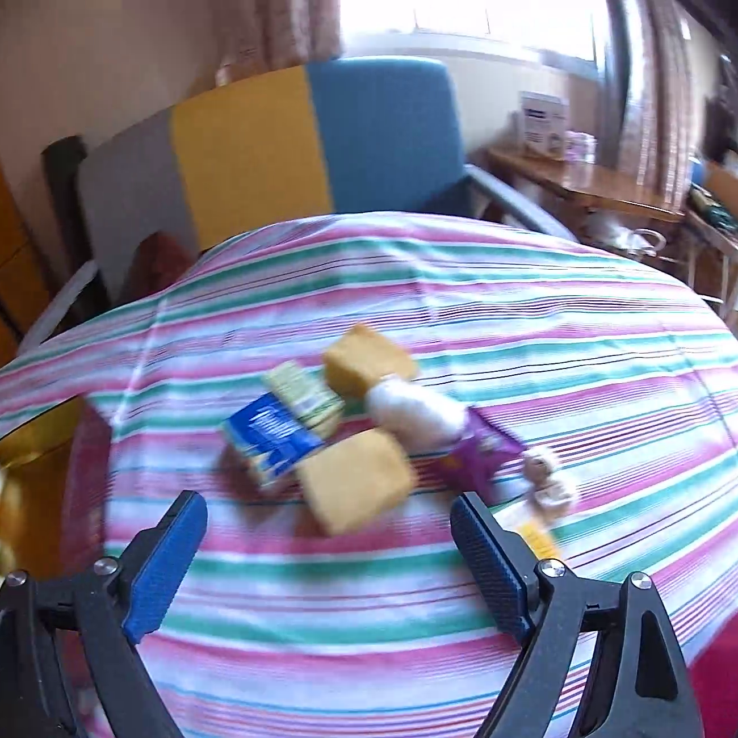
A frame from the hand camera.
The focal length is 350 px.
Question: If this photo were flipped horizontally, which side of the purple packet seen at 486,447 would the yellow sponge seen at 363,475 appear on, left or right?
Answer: right

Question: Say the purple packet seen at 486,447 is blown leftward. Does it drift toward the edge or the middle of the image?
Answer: the middle

